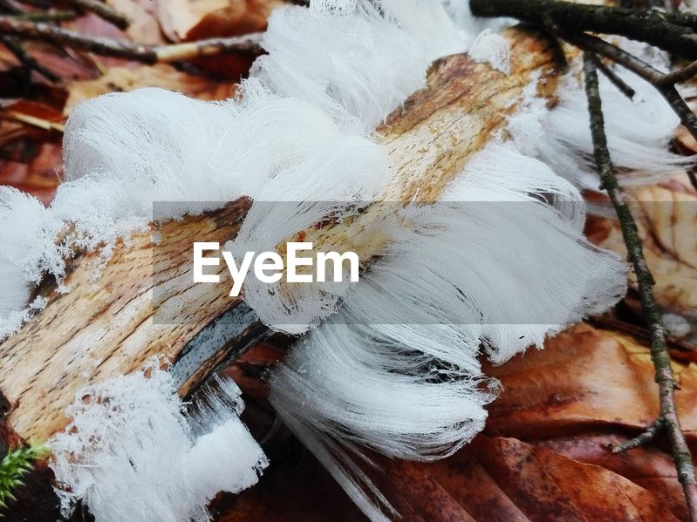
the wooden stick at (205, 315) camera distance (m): 0.222
